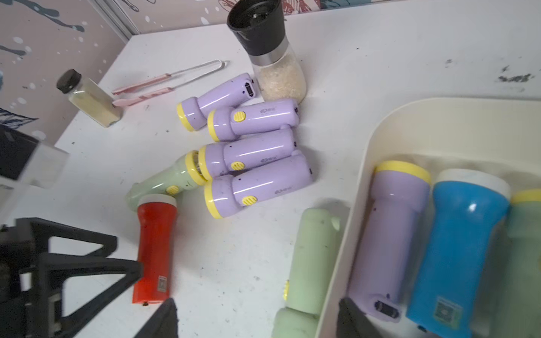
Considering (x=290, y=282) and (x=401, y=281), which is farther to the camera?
(x=290, y=282)

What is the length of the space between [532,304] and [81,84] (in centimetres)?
60.6

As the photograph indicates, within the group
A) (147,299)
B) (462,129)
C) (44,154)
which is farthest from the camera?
(147,299)

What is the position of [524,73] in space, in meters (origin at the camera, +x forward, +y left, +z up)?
(0.276, -0.262, 0.092)

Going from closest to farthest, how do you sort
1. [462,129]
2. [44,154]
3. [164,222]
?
[44,154] → [462,129] → [164,222]

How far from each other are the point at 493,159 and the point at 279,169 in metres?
0.194

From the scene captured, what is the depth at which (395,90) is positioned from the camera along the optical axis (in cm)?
31.8

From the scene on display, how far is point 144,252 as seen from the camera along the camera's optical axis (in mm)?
290

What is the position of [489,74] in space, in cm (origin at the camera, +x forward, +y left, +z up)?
(28.8, -23.7, 9.6)

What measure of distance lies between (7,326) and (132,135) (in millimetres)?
353

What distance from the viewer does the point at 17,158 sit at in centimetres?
16.9

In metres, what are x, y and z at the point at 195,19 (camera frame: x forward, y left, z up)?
(0.599, 0.183, 0.336)

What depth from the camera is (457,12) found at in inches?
13.38

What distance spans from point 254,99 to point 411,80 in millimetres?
210

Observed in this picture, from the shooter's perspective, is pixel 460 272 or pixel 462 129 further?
pixel 462 129

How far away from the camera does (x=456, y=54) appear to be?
0.313m

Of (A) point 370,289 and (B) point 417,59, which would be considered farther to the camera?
(B) point 417,59

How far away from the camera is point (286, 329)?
0.669 feet

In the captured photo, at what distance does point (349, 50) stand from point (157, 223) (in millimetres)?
343

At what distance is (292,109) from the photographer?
0.311 m

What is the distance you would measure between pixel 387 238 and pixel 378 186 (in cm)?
4.2

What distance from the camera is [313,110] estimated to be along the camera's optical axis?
34.6 cm

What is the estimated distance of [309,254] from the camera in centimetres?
22.9
